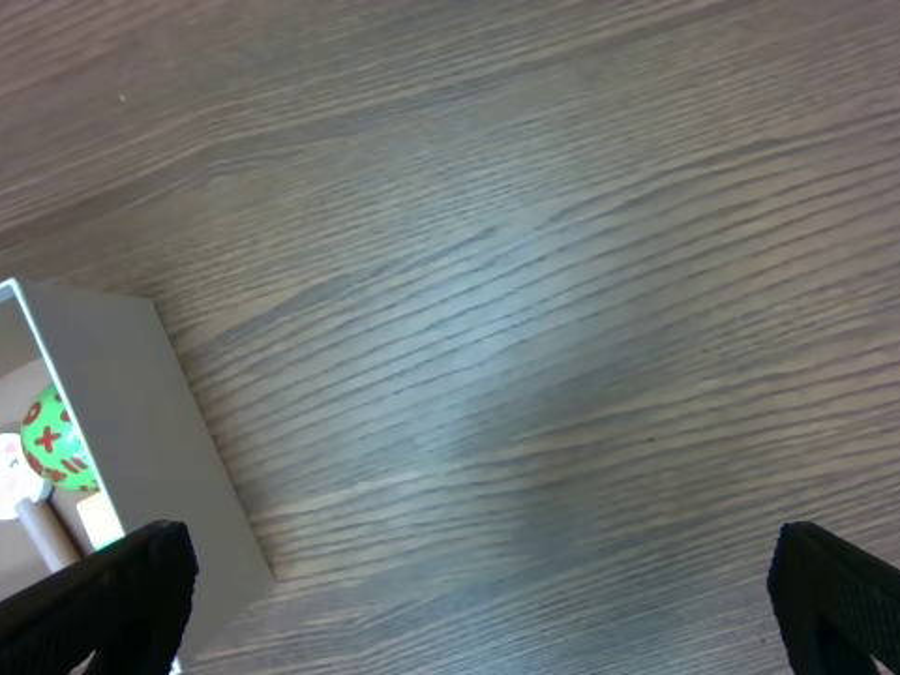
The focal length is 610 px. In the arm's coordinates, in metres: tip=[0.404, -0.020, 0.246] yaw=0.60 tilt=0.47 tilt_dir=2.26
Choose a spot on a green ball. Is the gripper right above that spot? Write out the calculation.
Green ball: at (55, 450)
Spot straight below the gripper: (495, 413)
Gap right in the picture ≈ -0.216 m
Gap up in the picture ≈ -0.016 m
Picture right, in the arm's axes = (cos(yaw), sin(yaw)) = (cos(0.60), sin(0.60)) = (0.825, 0.565)
Picture up, in the arm's axes = (-sin(yaw), cos(yaw)) = (-0.565, 0.825)
Move = gap right × picture right + gap up × picture up = -0.216 × (0.825, 0.565) + (-0.016) × (-0.565, 0.825) = (-0.169, -0.135) m
Target = tip + move = (0.404, -0.020) + (-0.169, -0.135) = (0.235, -0.155) m
Distance to move = √((-0.169)² + (-0.135)²) = 0.216 m
Lined up (within 0.02 m)? 0.216 ≥ 0.02, so no
